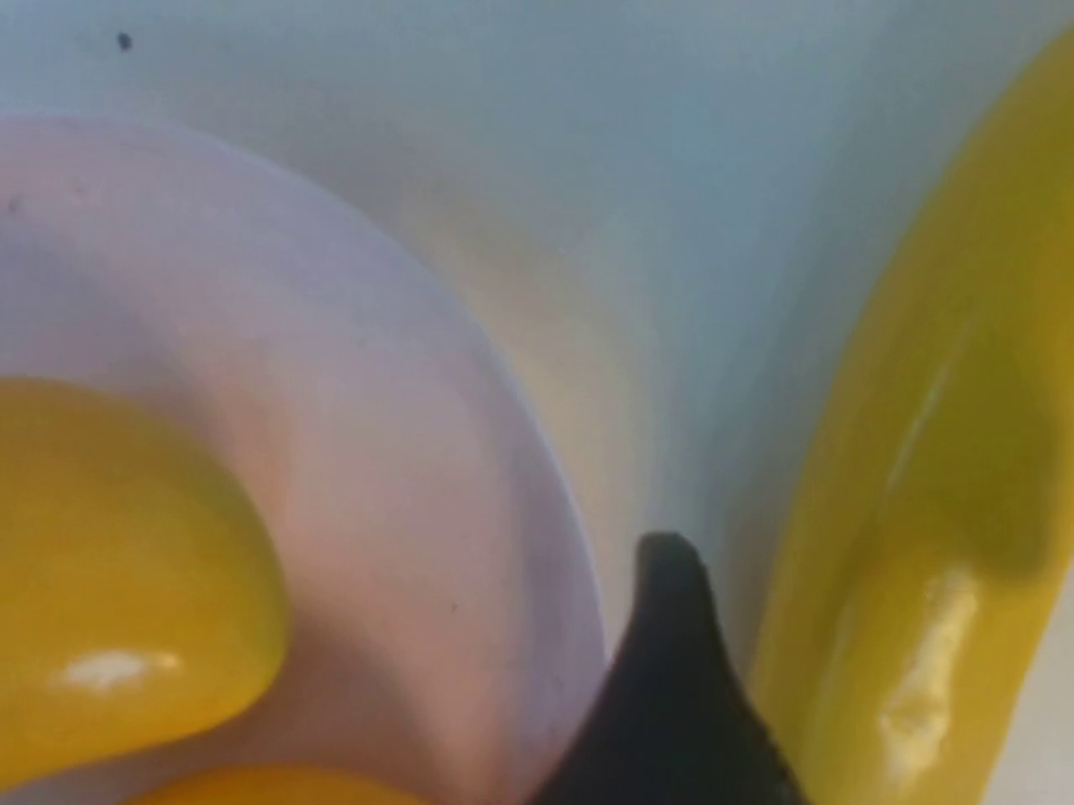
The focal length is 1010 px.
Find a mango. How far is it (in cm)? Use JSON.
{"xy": [118, 587], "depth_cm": 15.3}
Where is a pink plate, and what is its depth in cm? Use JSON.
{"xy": [420, 554], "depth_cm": 19.2}
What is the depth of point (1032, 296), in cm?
14.3
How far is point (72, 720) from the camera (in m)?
0.153
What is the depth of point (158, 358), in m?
0.195
